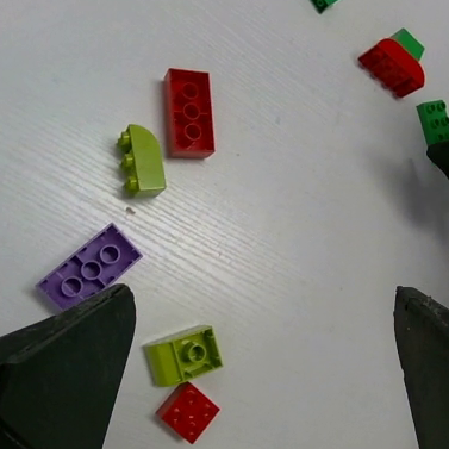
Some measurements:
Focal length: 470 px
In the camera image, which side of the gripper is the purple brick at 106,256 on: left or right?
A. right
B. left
B
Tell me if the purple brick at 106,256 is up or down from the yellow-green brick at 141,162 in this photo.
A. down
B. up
A
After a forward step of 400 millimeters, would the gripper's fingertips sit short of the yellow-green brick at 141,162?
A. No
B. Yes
A
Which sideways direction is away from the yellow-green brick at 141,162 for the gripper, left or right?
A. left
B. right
B
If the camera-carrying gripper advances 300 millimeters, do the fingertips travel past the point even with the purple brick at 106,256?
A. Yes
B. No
A
